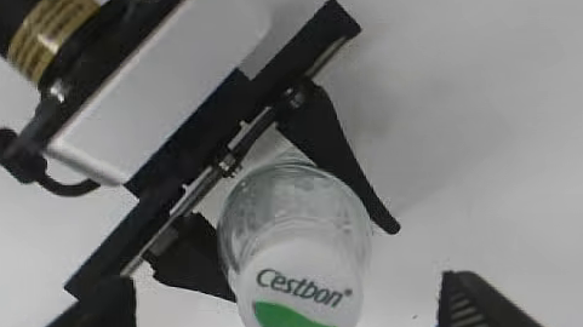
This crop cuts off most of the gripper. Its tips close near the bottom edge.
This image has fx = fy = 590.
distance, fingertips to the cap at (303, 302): 2.3 centimeters.
